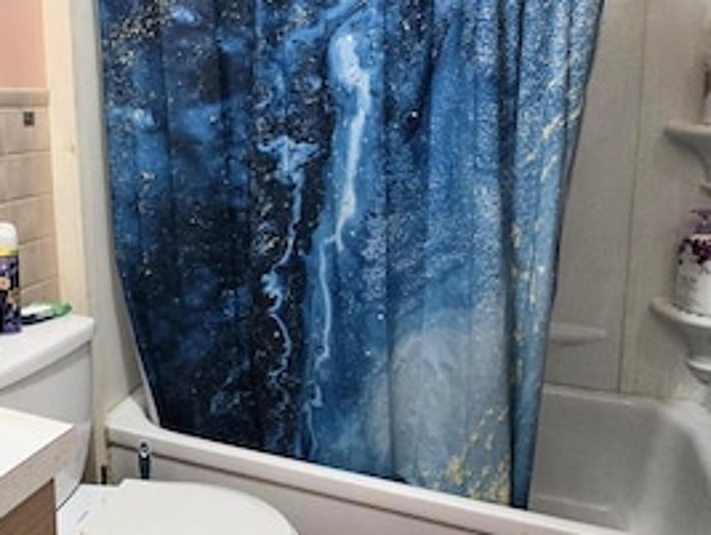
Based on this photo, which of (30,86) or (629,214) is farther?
(629,214)

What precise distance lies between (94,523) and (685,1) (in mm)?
1881

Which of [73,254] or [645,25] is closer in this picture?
[73,254]

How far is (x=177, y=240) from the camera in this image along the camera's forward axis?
5.29 feet

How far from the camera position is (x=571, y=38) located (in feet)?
4.39

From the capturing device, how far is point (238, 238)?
5.27 ft

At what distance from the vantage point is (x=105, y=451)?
170 centimetres

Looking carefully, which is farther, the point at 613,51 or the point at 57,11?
the point at 613,51

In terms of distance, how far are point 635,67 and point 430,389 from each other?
1.08 meters

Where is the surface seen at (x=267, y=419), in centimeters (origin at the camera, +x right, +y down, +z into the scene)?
(-23, 35, 169)

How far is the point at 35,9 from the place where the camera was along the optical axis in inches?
56.7

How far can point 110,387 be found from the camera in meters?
1.74

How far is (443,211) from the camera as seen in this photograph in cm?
147

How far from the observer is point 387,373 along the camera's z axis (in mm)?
1594

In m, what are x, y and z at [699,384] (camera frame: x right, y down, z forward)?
(0.85, 0.29, 2.18)

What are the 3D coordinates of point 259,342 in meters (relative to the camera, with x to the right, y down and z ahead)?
(-0.24, 0.17, 1.64)

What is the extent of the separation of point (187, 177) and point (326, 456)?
0.71 m

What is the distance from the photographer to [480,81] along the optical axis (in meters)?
1.39

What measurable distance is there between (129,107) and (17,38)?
11.6 inches

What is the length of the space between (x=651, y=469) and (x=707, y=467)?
28cm

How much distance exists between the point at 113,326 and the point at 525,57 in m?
1.13
